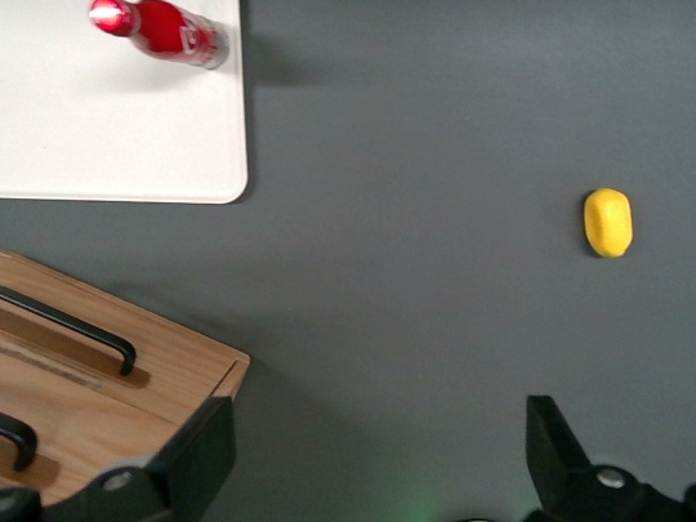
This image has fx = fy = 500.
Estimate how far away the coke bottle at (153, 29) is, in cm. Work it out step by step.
Real size ≈ 4.9 cm
Endpoints: (143, 52), (166, 2)
Size in pixels = sqrt((166 - 143)^2 + (52 - 2)^2) = 55 px
Distance from the camera = focal length * real size / size in pixels = 500 * 4.9 / 55 = 44.5 cm
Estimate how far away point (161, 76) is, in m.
0.560
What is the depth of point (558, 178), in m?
0.589
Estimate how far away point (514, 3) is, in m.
0.542
